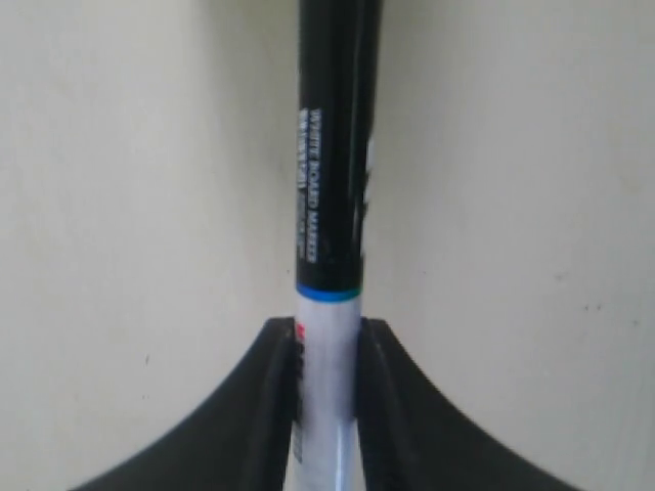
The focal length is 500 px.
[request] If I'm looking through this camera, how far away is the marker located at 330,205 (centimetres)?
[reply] Roughly 8.8 cm from the viewpoint.
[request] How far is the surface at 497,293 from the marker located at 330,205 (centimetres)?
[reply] Roughly 11.4 cm.
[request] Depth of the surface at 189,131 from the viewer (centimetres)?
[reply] Looks like 16.5 cm.
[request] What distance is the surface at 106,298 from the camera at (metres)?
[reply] 0.186 m, roughly.
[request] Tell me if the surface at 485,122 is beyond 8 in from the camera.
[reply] No
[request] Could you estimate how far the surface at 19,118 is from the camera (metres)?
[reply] Around 0.165 m.
